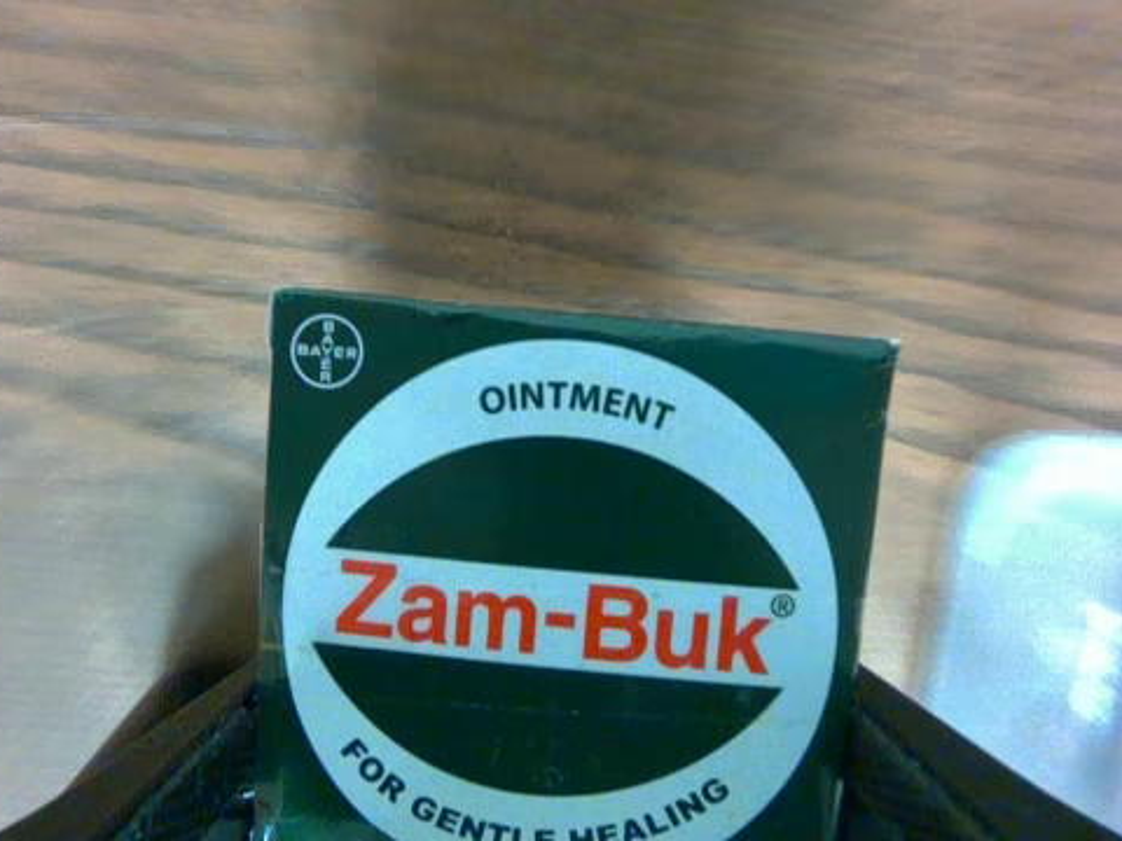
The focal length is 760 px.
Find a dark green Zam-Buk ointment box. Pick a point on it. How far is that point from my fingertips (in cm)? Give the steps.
Where the fingertips would meet: pixel (525, 690), depth ≈ 9.5 cm
Dark green Zam-Buk ointment box: pixel (576, 487), depth ≈ 7.5 cm
Ahead = object depth - fingertip depth = 7.5 - 9.5 = -2.0 cm
Right of the fingertips ≈ 0.5 cm
Down from the fingertips ≈ -2.7 cm
Distance = √(ahead² + right² + down²) = √((-2.0)² + 0.5² + (-2.7)²) = 3.4 cm
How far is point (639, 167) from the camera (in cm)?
16.1
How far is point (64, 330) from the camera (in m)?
0.166
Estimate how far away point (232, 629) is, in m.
0.181
